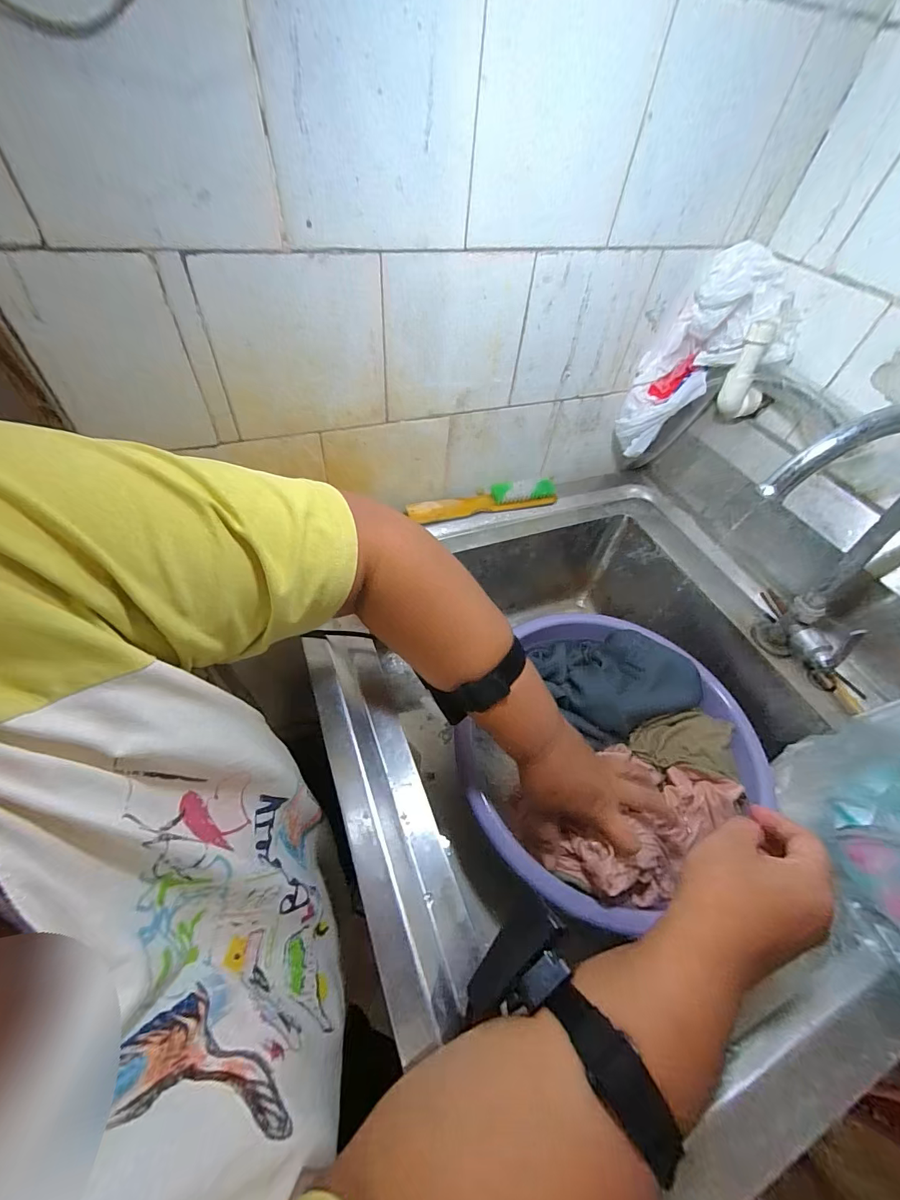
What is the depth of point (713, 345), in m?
0.478
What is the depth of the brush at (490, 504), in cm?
56.1
